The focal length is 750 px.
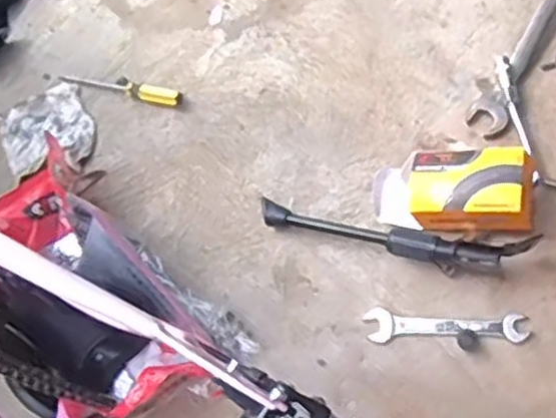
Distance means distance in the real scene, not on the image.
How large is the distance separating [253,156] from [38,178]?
231 millimetres

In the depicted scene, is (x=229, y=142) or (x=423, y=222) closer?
(x=423, y=222)

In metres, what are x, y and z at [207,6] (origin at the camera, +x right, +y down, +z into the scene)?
(-0.079, -0.239, 0.913)

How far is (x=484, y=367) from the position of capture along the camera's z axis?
0.675 metres

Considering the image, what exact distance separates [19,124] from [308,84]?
333 millimetres

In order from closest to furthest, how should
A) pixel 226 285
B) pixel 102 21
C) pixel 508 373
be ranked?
pixel 508 373 < pixel 226 285 < pixel 102 21

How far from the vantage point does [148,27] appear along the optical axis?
0.924 meters

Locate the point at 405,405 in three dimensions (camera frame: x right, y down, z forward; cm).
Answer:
(11.9, 18.3, 68.1)

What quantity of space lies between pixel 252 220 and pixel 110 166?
179mm

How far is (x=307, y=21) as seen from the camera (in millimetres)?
867

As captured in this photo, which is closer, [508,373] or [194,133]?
[508,373]

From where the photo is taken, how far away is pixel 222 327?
0.737m

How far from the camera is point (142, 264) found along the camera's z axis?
750mm

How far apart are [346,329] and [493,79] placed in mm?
311

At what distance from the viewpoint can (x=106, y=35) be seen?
3.071 ft

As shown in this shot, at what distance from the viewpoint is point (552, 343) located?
66.4 cm

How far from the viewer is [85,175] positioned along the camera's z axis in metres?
0.858

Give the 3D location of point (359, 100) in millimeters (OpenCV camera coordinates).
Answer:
(90, -118, 815)

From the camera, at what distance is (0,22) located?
982mm

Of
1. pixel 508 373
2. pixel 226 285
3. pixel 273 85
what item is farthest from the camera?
pixel 273 85

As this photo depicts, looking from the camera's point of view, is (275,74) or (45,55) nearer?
(275,74)

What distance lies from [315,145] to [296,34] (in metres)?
0.142

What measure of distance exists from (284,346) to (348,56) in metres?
0.329
